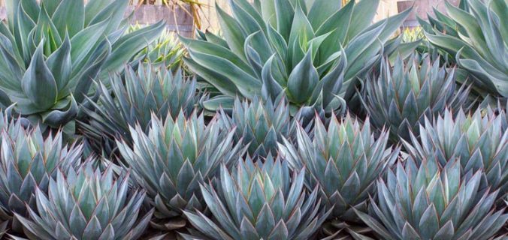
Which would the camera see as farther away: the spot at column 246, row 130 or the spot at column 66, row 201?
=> The spot at column 246, row 130
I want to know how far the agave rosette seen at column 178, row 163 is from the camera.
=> About 3.57 m
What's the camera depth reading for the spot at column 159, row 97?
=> About 4.28 m
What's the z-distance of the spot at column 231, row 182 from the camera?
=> About 3.42 m
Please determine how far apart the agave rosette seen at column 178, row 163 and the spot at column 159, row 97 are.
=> About 0.77 m
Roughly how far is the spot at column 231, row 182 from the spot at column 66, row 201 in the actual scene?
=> About 0.57 m
